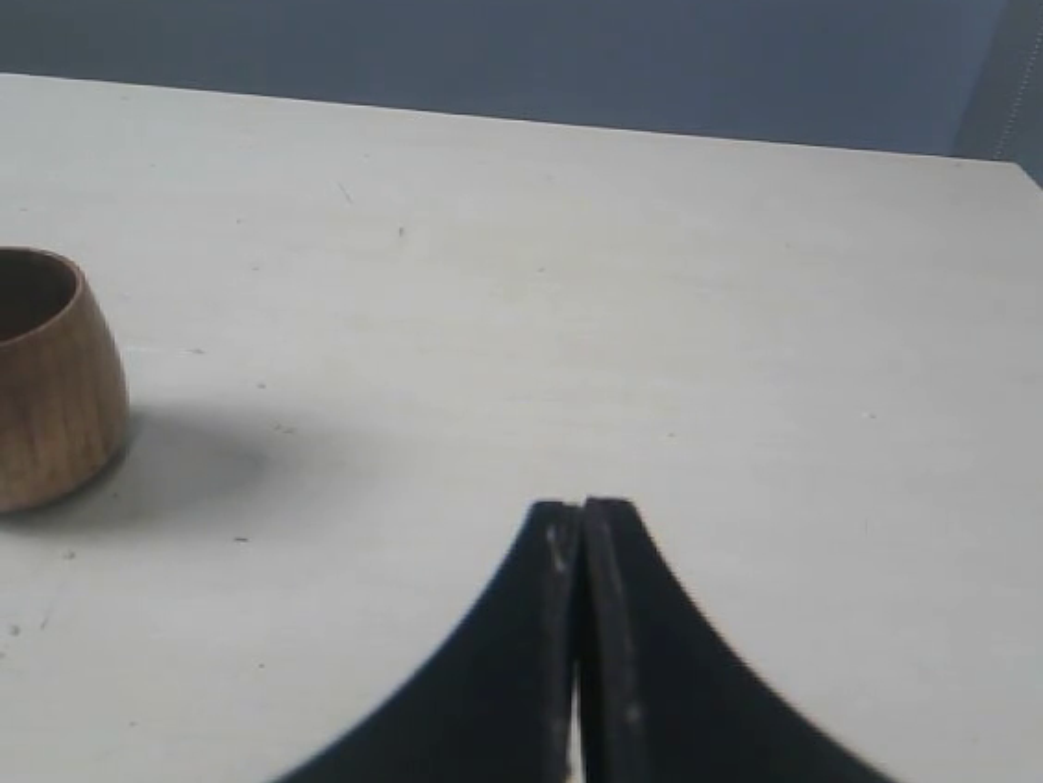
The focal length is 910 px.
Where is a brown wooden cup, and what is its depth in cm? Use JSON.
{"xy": [54, 380], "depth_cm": 30.1}
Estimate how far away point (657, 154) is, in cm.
64.5
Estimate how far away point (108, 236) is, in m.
0.486
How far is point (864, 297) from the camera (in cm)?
51.3
